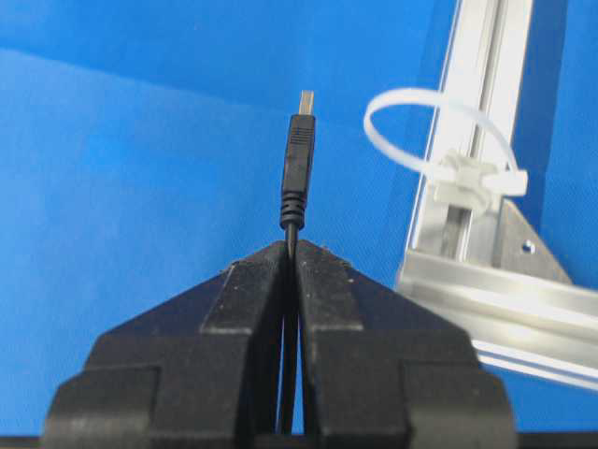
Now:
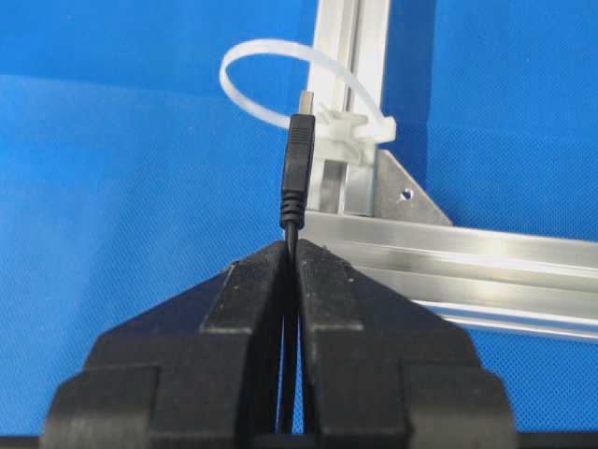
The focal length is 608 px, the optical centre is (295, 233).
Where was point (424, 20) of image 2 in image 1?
[550, 67]
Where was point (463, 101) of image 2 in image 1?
[585, 155]
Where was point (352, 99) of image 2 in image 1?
[478, 145]
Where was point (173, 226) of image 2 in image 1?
hidden
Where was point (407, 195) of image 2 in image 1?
[528, 248]
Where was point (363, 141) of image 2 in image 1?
[491, 191]
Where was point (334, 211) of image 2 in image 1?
[452, 257]
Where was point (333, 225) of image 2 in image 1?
[452, 272]
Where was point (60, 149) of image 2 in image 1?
[179, 159]
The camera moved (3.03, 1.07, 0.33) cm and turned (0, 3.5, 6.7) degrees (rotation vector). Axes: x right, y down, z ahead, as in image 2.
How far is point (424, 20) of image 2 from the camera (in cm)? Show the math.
Match in image 1: (550, 67)
Lens distortion: small
Corrected for the turn = (550, 67) rotated by (0, -3.5, -6.7) degrees = (487, 45)
Parallax in x = 487 - 424 = 63 px
Pixels from centre = 487 - 295 = 192 px
Depth = (focal length · move right - pixels from centre · move ahead) / parallax = (608 · 3.03 - 192 · 0.33) / 63 = (1842.24 - 63.36) / 63 = 1778.88 / 63 = 28.2 cm
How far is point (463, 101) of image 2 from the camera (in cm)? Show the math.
Match in image 1: (585, 155)
Lens distortion: small
Corrected for the turn = (585, 155) rotated by (0, -3.5, -6.7) degrees = (530, 127)
Parallax in x = 530 - 463 = 67 px
Pixels from centre = 530 - 295 = 235 px
Depth = (focal length · move right - pixels from centre · move ahead) / parallax = (608 · 3.03 - 235 · 0.33) / 67 = (1842.24 - 77.55) / 67 = 1764.69 / 67 = 26.3 cm
